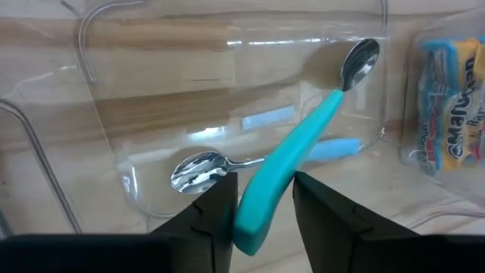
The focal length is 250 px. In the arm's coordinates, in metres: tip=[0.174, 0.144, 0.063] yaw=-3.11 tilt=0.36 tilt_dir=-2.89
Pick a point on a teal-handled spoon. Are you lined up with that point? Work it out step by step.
Teal-handled spoon: at (304, 136)
Spot straight below the gripper: (221, 138)
Gap right in the image ≈ 0.017 m
Gap up in the image ≈ 0.019 m
Image right, in the arm's axes = (cos(yaw), sin(yaw)) = (cos(-3.11), sin(-3.11)) = (-1.000, -0.032)
Image up, in the arm's axes = (-sin(yaw), cos(yaw)) = (0.032, -1.000)
Move = gap right × image right + gap up × image up = 0.017 × (-1.000, -0.032) + 0.019 × (0.032, -1.000) = (-0.016, -0.020) m
New position = tip + move = (0.174, 0.144) + (-0.016, -0.020) = (0.158, 0.124) m
Distance to move = √((-0.016)² + (-0.020)²) = 0.026 m
Lined up (within 0.02 m)? 0.026 ≥ 0.02, so no
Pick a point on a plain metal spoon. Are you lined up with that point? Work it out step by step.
Plain metal spoon: at (198, 168)
Spot straight below the gripper: (221, 138)
Gap right in the image ≈ -0.020 m
Gap up in the image ≈ -0.015 m
Image right, in the arm's axes = (cos(yaw), sin(yaw)) = (cos(-3.11), sin(-3.11)) = (-1.000, -0.032)
Image up, in the arm's axes = (-sin(yaw), cos(yaw)) = (0.032, -1.000)
Move = gap right × image right + gap up × image up = -0.020 × (-1.000, -0.032) + (-0.015) × (0.032, -1.000) = (0.020, 0.016) m
New position = tip + move = (0.174, 0.144) + (0.020, 0.016) = (0.194, 0.160) m
Distance to move = √(0.020² + 0.016²) = 0.026 m
Lined up (within 0.02 m)? 0.026 ≥ 0.02, so no
